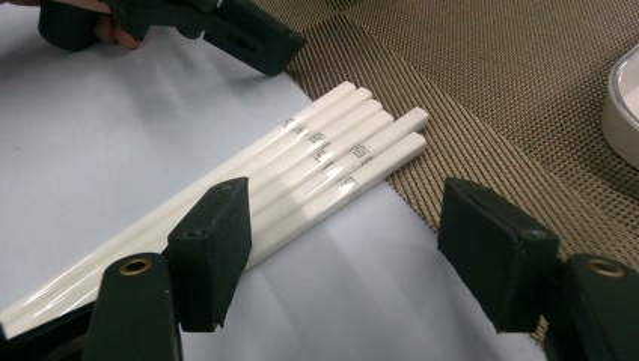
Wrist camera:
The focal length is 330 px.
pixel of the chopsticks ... (317, 161)
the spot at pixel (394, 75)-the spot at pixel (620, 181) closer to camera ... The spot at pixel (620, 181).
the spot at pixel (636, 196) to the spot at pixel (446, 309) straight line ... 0.077 meters.
